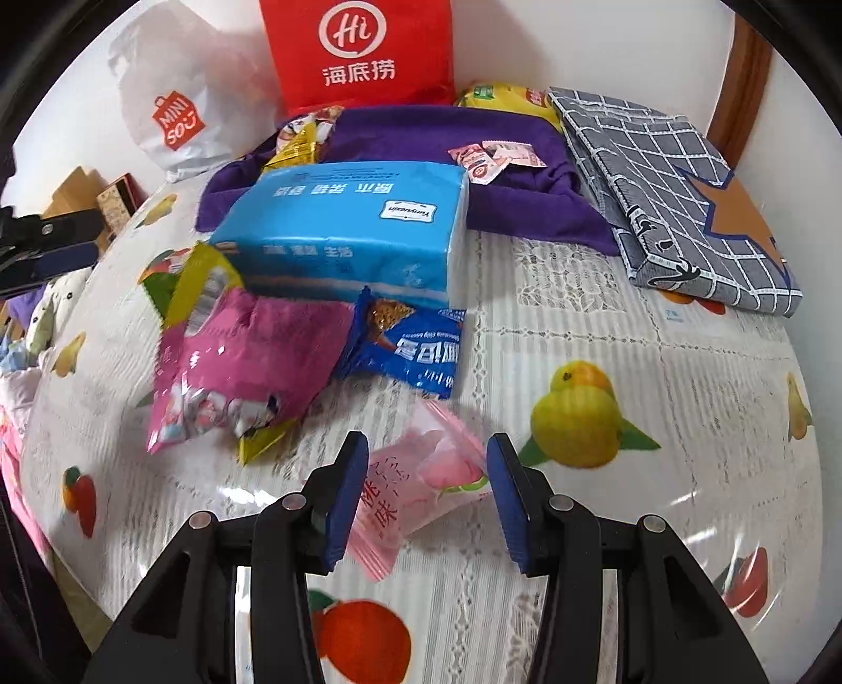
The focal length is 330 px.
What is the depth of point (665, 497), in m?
0.125
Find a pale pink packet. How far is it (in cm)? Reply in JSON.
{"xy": [431, 471], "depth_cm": 11.3}
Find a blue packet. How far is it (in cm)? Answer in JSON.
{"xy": [399, 340], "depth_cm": 16.4}
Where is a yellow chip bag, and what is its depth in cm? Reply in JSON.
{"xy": [487, 96], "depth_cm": 30.5}
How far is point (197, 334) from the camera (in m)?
0.117
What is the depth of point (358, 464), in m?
0.096
